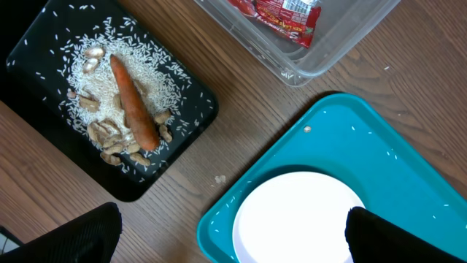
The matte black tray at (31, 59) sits 31.6 cm from the camera.
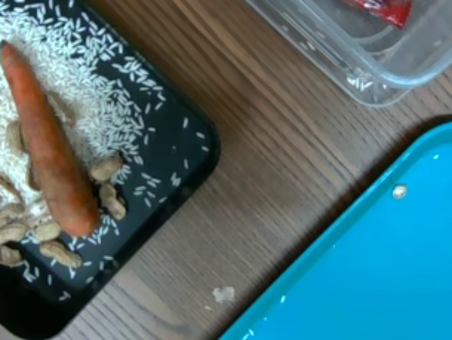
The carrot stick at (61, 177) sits 29.9 cm from the camera.
